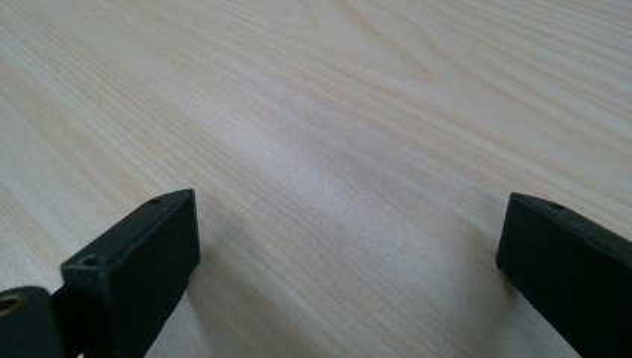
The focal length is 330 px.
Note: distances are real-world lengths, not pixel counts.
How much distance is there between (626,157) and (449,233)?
0.076 m

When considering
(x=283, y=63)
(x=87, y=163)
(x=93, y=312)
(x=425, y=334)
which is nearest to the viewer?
(x=93, y=312)

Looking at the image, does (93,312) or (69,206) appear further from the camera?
(69,206)

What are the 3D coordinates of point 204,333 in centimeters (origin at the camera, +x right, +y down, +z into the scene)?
(-3.1, 4.4, 9.1)

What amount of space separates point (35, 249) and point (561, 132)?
0.616 feet

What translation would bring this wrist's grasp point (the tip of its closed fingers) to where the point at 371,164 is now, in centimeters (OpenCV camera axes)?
(1.1, -1.1, 0.3)

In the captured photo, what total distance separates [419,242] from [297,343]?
0.157 ft

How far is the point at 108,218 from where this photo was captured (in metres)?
0.106

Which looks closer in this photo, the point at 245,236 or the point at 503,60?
the point at 245,236

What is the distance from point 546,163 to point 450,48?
2.46 inches

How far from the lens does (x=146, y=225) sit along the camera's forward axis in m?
0.065

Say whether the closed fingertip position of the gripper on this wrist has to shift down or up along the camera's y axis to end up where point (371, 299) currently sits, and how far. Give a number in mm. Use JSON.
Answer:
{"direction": "down", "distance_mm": 29}

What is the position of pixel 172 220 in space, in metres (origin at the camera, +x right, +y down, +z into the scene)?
(-0.031, 0.009, 0.071)

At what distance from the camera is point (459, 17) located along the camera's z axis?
5.95 inches

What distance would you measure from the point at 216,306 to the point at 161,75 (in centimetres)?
9.7

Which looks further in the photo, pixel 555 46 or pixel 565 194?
pixel 555 46

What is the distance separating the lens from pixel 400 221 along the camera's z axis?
0.106 meters

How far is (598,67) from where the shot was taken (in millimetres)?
137

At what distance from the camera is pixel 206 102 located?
0.128 metres

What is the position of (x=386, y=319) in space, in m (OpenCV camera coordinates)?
(0.020, 0.040, 0.093)

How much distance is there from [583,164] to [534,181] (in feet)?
0.069

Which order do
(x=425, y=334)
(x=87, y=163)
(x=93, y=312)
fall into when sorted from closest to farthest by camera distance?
(x=93, y=312), (x=425, y=334), (x=87, y=163)

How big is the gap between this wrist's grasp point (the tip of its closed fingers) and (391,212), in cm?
1.8

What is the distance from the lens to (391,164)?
0.115 m

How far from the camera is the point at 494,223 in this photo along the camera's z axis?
0.106 metres

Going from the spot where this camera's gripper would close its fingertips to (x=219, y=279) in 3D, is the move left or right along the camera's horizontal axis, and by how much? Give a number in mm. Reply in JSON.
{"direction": "left", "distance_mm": 38}

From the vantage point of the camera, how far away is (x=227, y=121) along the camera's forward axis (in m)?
0.124
